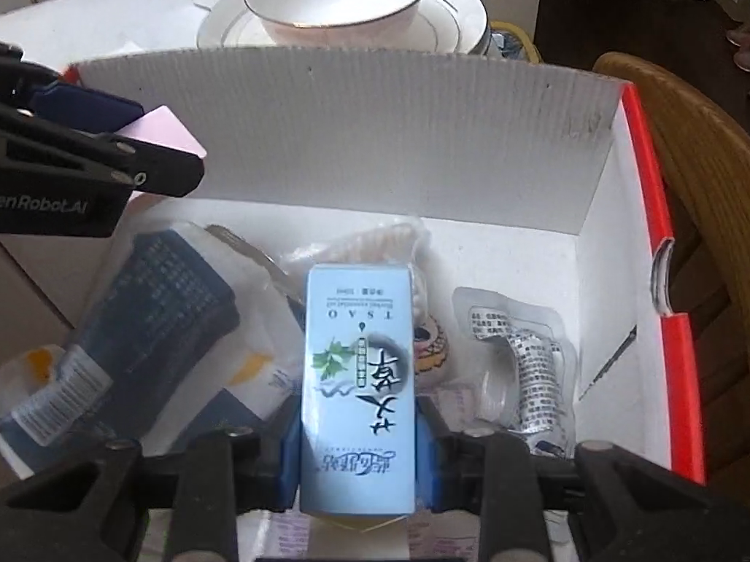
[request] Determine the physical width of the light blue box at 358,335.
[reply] 0.027 m
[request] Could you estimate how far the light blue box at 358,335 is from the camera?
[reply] 0.136 m
